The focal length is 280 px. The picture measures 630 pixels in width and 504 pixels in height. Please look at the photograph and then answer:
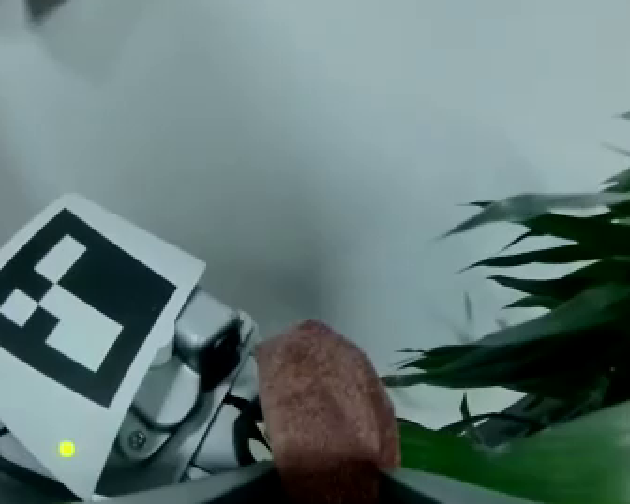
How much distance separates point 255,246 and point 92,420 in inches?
9.24

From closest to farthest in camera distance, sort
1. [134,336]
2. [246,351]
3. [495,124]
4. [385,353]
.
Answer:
[134,336] < [246,351] < [495,124] < [385,353]

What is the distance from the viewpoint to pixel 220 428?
0.336 feet

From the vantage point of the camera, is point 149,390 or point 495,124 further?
point 495,124

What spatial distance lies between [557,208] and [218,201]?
0.376 metres

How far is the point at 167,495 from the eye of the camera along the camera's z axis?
5.1 cm

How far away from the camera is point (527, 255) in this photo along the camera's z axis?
0.244 m

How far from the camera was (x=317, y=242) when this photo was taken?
29.1 centimetres

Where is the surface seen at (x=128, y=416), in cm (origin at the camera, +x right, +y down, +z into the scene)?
(-7.0, 5.6, 8.1)

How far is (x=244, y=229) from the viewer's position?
0.910ft

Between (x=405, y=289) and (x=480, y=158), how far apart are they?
166 millimetres

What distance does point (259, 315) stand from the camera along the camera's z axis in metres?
0.327

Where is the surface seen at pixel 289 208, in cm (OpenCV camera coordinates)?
(-2.4, -4.1, 27.3)

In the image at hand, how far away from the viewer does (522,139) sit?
24.9cm

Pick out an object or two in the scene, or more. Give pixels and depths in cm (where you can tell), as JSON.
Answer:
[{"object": "cloth", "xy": [323, 400], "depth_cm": 7.8}, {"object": "broad leaf", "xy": [608, 469]}]

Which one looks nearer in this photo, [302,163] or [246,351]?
[246,351]

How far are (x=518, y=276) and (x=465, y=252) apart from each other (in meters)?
0.100

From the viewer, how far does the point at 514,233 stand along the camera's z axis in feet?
0.984
